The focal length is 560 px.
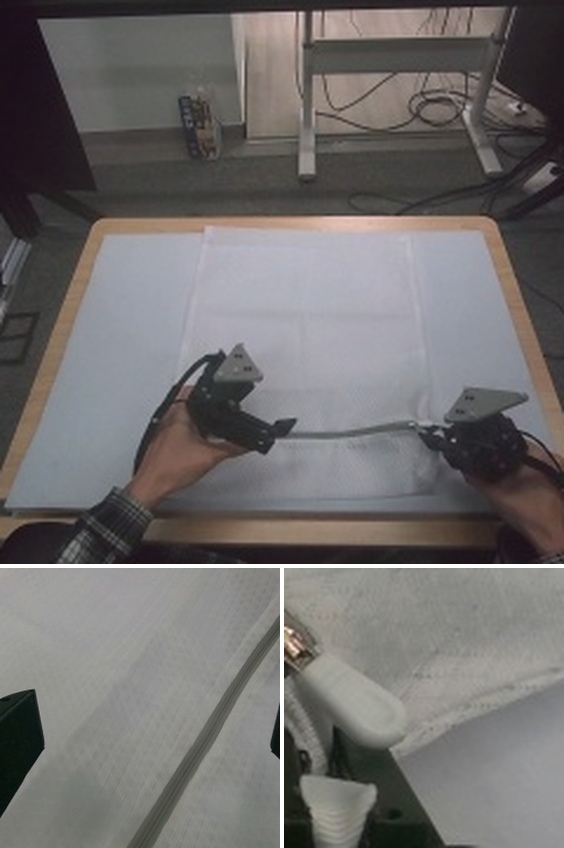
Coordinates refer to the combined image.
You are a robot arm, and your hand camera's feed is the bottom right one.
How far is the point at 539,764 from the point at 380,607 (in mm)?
59

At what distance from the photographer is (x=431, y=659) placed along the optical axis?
0.493 feet

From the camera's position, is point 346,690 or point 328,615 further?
point 328,615

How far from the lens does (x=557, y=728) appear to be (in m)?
0.17

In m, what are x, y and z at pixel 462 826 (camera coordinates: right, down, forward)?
(0.009, 0.030, 0.147)

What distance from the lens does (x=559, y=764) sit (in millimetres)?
162

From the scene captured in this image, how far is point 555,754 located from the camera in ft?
0.54

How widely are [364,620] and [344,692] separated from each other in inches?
2.22

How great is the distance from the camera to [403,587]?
15.6 centimetres

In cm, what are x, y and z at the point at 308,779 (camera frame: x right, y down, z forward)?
(-1.7, 1.1, 8.3)

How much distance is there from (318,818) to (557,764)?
98 mm

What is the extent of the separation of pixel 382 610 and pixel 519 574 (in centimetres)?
4.4

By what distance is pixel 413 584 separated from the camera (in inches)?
6.23

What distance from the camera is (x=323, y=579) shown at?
148mm

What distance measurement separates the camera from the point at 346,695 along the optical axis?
0.310 feet

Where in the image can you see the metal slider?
(288, 646)

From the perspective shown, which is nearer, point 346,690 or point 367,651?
point 346,690
